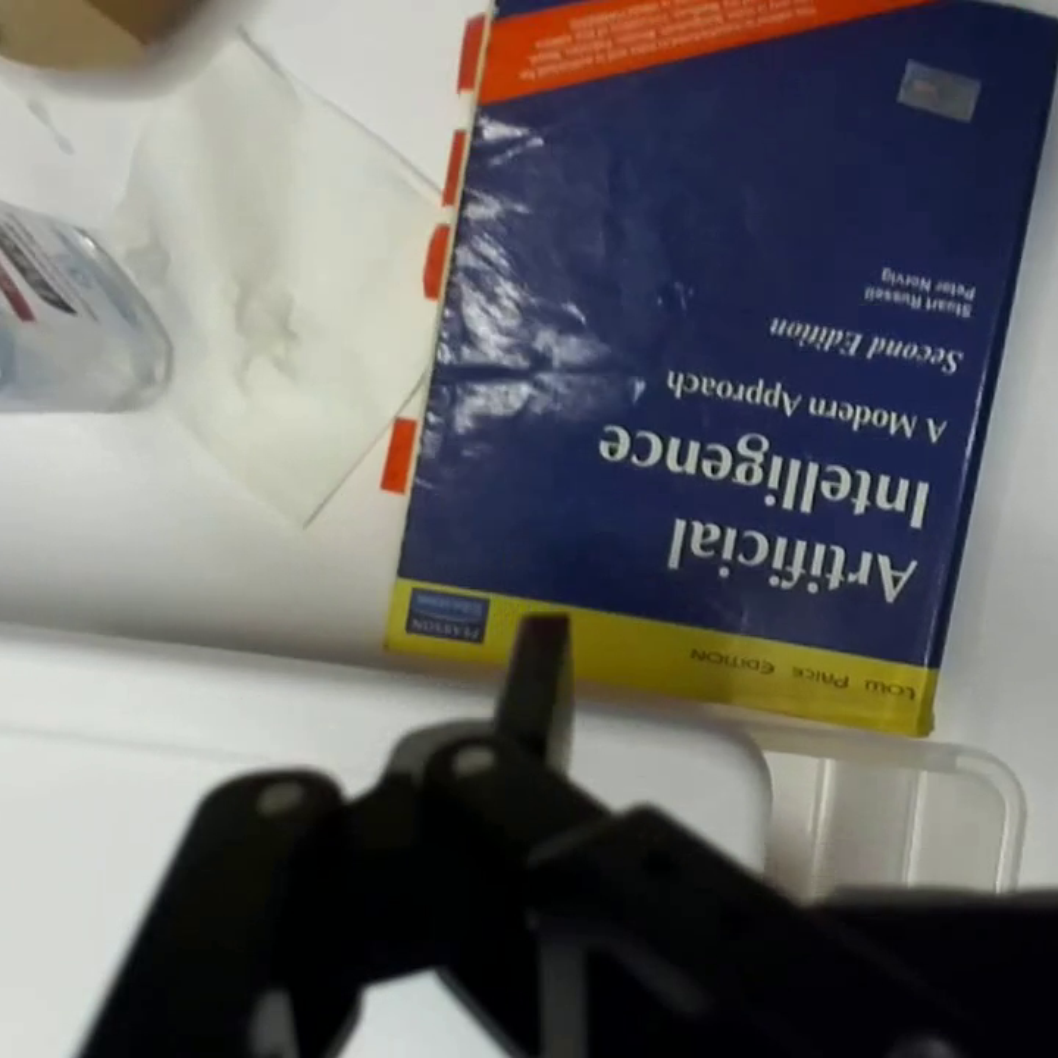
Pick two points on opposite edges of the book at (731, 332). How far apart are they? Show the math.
Physical size ~ 18.0 cm
Edges: (446, 284), (995, 378)
Size in the image = sqrt((995 - 446)**2 + (378 - 284)**2) = 557 px
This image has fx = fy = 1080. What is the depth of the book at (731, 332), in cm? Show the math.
Distance = focal length * physical size / size in the image = 1080 * 18.0 / 557 = 34.9 cm
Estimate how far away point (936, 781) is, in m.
0.326
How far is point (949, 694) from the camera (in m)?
0.409
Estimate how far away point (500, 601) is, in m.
0.349
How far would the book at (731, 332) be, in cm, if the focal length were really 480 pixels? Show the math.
Distance = focal length * physical size / size in the image = 480 * 18.0 / 557 = 15.5 cm
